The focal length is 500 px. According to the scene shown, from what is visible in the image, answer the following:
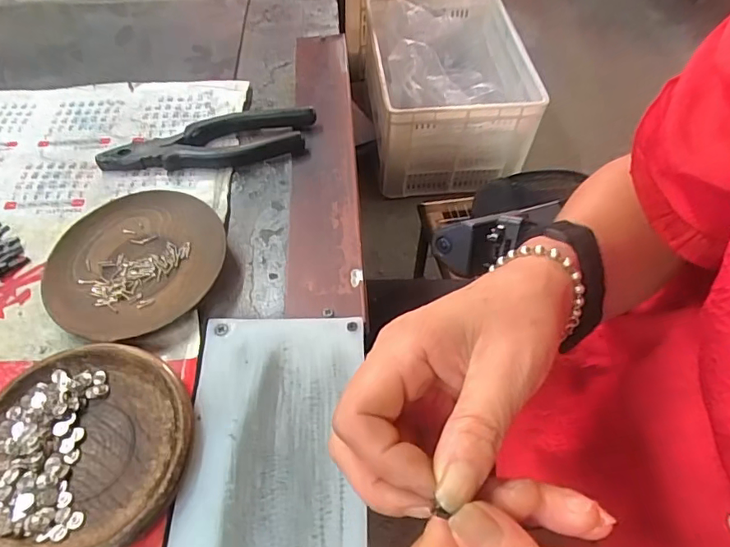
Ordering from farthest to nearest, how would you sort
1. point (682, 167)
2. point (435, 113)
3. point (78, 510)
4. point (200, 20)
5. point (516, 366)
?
point (435, 113), point (200, 20), point (682, 167), point (78, 510), point (516, 366)

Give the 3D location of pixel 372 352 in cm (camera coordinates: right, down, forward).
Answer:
(0.3, 3.2, 20.4)

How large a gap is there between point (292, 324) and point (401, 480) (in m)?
0.134

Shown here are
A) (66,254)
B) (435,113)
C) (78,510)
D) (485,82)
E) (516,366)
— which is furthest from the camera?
(485,82)

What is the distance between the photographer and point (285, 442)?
0.258 metres

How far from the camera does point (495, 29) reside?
4.429ft

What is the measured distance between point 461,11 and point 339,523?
4.625 feet

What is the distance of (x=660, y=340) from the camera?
0.344 meters

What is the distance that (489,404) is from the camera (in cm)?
19.2

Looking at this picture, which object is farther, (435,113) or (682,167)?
(435,113)

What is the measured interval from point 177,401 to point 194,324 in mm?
57

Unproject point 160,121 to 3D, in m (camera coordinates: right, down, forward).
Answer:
(-0.177, -0.131, 0.420)

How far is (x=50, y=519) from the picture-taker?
230mm

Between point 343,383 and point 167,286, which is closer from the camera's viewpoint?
point 343,383

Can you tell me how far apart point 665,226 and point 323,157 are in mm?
236

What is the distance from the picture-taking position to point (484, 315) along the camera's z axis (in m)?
0.209

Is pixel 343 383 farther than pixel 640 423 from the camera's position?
No

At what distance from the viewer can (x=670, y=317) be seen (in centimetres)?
35.1

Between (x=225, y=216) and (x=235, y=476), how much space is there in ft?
0.606

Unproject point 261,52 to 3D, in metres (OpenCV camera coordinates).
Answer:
(-0.103, -0.219, 0.489)

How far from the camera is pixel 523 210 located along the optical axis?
2.524 ft

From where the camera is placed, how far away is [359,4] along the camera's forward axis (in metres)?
1.380

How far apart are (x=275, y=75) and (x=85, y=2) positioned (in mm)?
286
